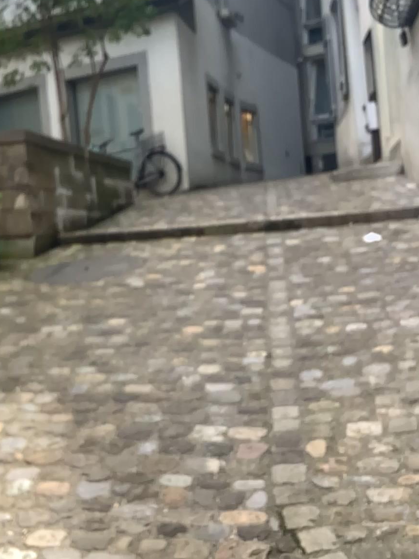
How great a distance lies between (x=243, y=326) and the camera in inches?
131

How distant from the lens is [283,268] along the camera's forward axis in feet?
14.1

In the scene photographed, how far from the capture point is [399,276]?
3.83 metres

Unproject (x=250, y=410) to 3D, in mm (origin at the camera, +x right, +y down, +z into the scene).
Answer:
(130, 414, 2501)

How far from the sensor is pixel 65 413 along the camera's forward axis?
2596 millimetres

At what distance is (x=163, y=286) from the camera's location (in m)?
4.10

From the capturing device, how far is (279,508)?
75.7 inches

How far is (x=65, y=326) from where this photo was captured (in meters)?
3.52

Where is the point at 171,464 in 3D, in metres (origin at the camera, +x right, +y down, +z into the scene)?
(-0.11, 0.52, 2.20)

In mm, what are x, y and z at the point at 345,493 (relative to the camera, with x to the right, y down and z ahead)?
(332, 525, 1944)

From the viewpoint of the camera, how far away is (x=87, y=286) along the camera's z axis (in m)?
4.22

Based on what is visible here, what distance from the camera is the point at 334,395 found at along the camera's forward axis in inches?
99.3
